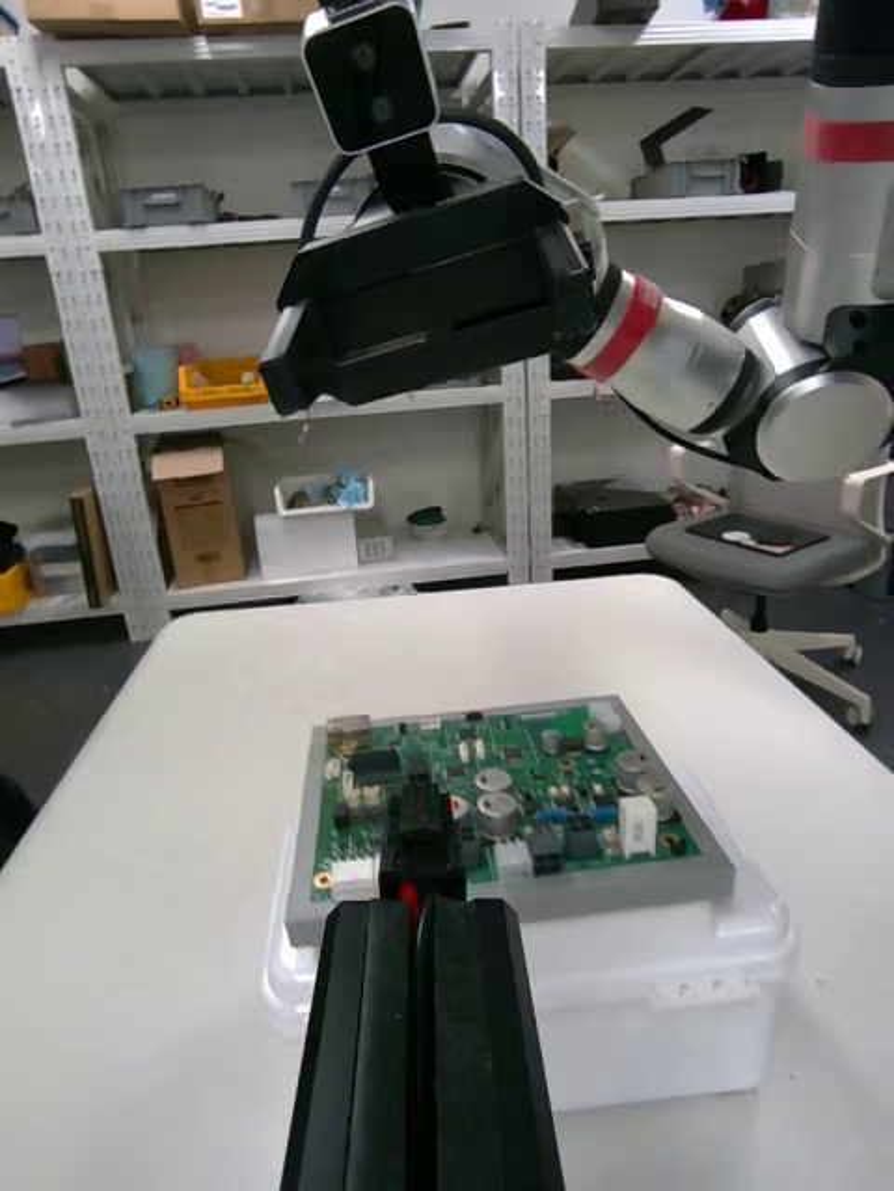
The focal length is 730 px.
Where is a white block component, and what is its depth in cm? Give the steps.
Position in the image: (637, 825)
Edge pixels: (637, 797), (637, 853)
Apparent size = 853 - 797 = 56 px
Physical size ≈ 2.5 cm
Distance = focal length * physical size / apparent size = 730 * 2.5 / 56 = 32.6 cm
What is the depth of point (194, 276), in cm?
268.9
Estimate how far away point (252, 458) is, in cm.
285.1
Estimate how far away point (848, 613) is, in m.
2.692
